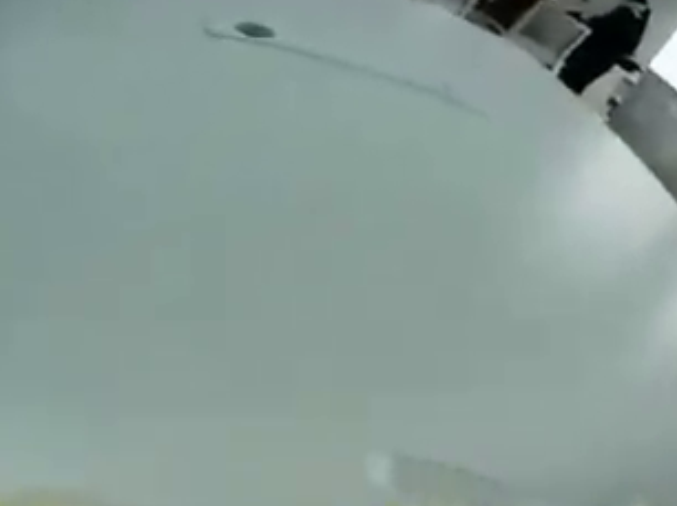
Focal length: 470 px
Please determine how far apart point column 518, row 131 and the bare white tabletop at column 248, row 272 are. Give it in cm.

Looks like 39.4 cm.

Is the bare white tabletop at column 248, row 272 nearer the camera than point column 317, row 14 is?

yes

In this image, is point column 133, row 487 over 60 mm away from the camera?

yes

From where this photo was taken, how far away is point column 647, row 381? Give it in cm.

Point column 647, row 381 sits about 24.2 cm away.

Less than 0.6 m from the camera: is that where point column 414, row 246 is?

yes

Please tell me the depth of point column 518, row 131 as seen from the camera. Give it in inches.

The depth is 18.9 in.

